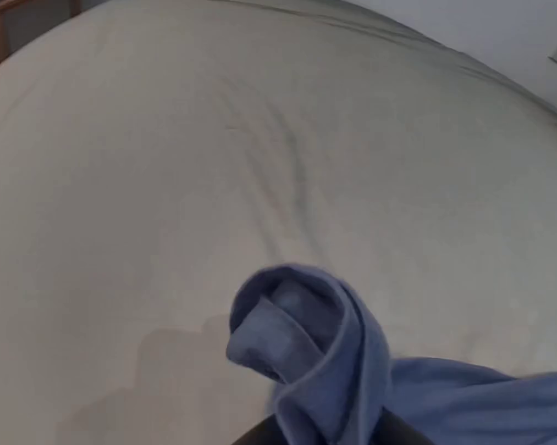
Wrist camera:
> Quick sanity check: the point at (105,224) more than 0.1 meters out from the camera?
yes
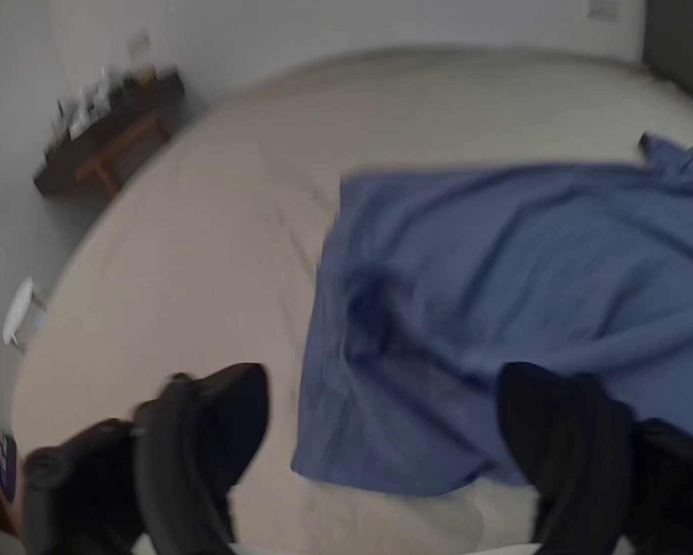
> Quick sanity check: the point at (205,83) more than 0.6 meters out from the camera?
yes
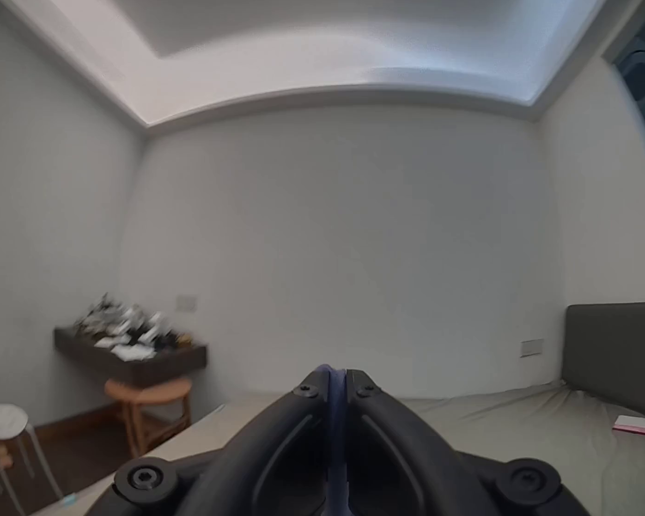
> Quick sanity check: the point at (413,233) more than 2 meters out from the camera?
no
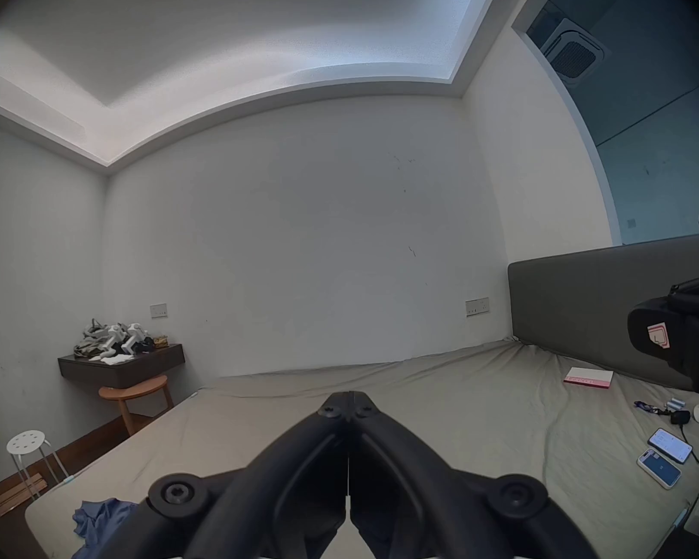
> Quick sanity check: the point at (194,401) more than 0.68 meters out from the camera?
yes
